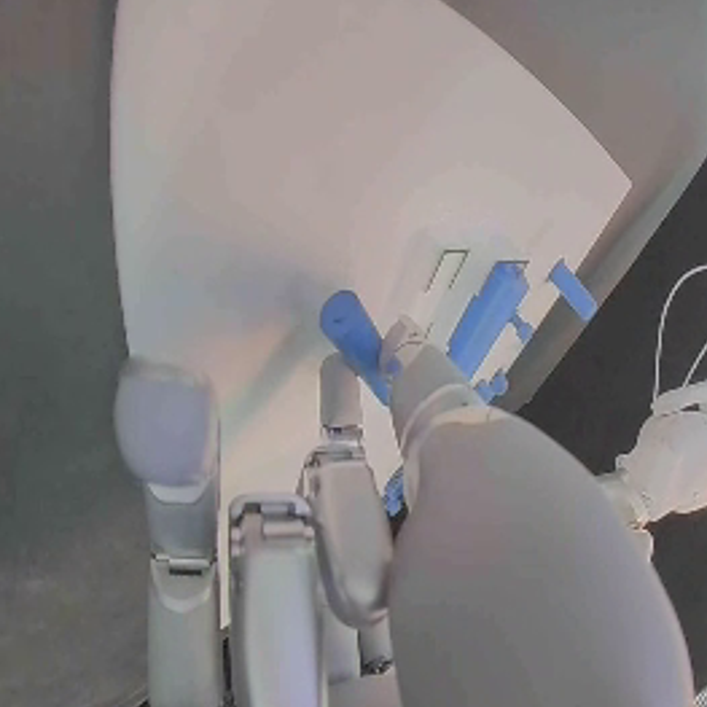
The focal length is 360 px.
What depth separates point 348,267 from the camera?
13.4 cm

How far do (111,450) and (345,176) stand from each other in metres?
0.11

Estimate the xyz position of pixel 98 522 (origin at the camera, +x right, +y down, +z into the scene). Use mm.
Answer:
(-108, 49, 125)

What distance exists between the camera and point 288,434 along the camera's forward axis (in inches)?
6.97

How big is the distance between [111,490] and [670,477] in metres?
0.43

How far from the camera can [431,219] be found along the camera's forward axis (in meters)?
0.14

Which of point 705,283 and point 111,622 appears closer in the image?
point 111,622

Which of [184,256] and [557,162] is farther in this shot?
[557,162]

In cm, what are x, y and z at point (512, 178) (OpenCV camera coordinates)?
(7.3, -7.1, 16.1)

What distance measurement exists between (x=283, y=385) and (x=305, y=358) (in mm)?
13

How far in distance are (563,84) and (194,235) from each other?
6.24 inches

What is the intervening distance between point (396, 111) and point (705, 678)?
1.42 metres

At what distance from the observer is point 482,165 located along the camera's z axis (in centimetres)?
14.2

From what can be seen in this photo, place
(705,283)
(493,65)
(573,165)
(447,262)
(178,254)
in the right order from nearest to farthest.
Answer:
(178,254) < (493,65) < (447,262) < (573,165) < (705,283)

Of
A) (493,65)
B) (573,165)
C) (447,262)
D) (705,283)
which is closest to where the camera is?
(493,65)

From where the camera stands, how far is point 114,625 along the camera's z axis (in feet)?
0.57

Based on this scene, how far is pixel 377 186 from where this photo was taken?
11.9 centimetres

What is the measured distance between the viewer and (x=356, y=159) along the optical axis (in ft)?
0.35

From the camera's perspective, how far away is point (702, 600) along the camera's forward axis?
0.62m

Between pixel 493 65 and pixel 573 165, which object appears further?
pixel 573 165

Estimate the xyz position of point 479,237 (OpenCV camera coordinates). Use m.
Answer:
(0.062, -0.049, 0.176)

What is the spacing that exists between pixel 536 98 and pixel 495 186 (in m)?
0.04

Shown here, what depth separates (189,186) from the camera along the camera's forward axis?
8.2cm
